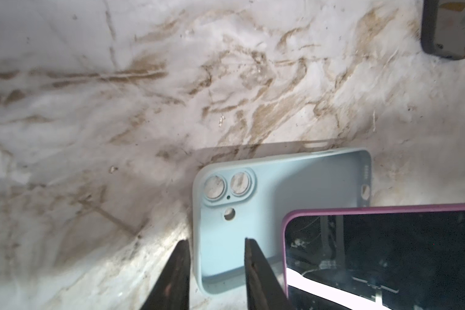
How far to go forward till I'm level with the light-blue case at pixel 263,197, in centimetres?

4.6 cm

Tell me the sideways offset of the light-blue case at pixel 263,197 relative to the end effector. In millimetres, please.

31 mm right

